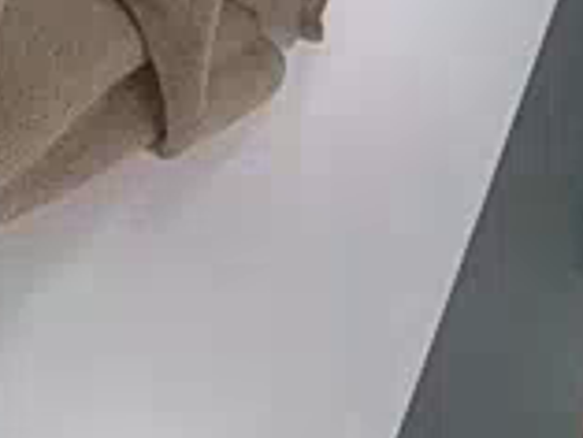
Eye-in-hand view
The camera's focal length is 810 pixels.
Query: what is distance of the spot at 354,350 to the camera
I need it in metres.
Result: Looks like 0.472 metres.
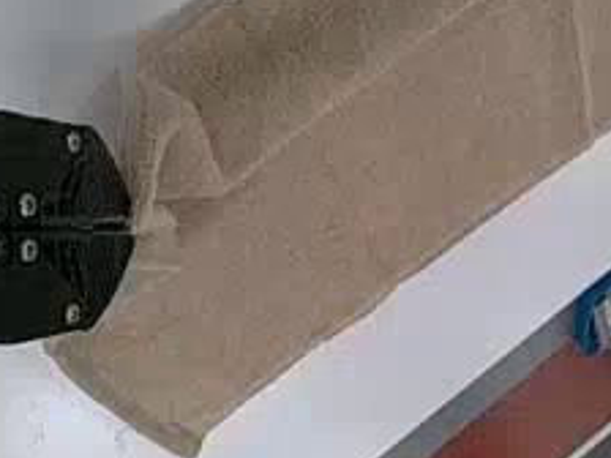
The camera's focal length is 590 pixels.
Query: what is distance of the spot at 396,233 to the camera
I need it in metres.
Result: Looks like 0.398 metres.
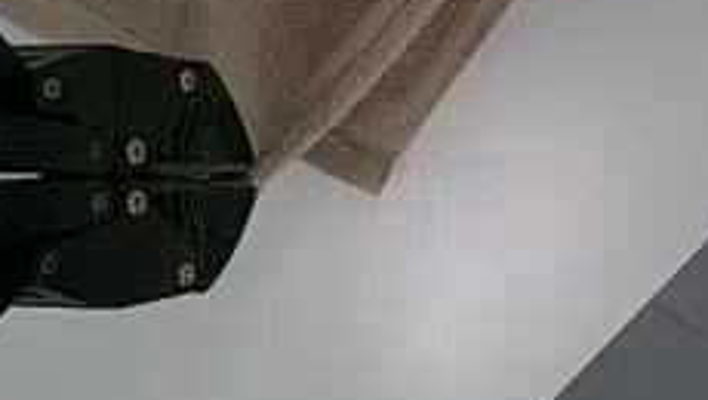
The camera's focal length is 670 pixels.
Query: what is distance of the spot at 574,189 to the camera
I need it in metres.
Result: Looks like 0.302 metres.
